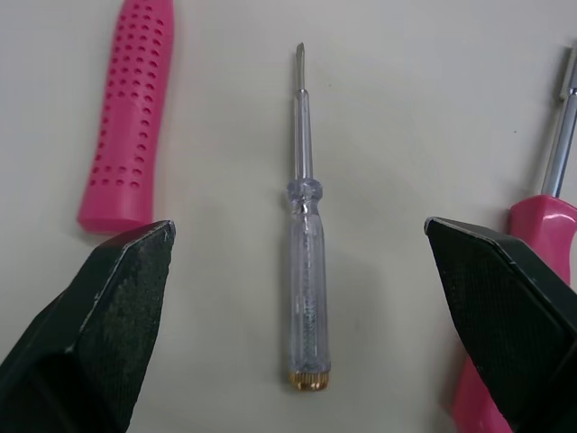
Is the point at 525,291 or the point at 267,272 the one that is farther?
the point at 267,272

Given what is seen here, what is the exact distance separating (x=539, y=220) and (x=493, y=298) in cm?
7.6

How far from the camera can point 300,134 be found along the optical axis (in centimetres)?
14.0

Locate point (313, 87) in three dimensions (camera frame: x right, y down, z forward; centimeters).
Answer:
(1.0, -5.3, 14.6)

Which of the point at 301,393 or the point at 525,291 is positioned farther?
the point at 301,393

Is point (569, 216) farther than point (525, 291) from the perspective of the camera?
Yes

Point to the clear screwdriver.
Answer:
(306, 271)

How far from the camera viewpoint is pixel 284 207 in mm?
132

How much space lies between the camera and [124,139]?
0.129 metres

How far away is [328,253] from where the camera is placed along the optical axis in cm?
12.7

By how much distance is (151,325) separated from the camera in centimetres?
7.9

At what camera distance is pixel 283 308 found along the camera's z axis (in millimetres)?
122

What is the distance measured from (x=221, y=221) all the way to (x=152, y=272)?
0.165 feet

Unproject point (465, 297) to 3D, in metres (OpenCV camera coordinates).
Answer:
(0.040, 0.018, 0.078)

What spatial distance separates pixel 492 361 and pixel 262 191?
9.0cm

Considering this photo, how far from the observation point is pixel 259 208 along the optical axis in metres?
0.131

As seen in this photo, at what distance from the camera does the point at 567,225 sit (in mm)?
121
